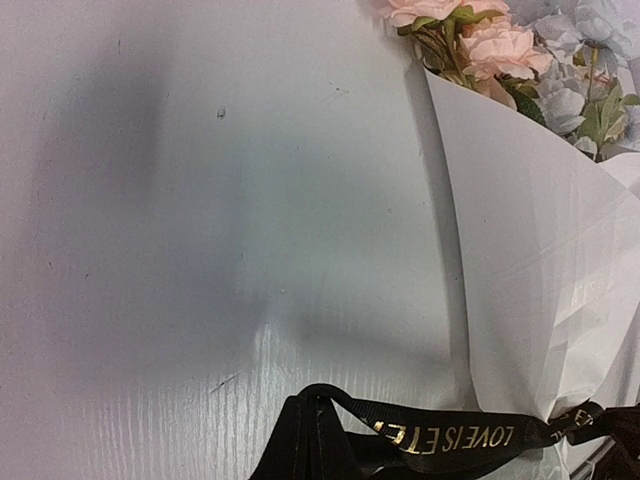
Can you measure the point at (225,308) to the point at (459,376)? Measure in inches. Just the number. 6.0
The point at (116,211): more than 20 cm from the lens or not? Nope.
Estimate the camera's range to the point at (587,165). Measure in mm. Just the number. 117
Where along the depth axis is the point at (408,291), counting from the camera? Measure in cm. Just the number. 17.6
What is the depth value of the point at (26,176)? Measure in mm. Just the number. 108
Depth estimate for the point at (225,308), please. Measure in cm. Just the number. 14.0
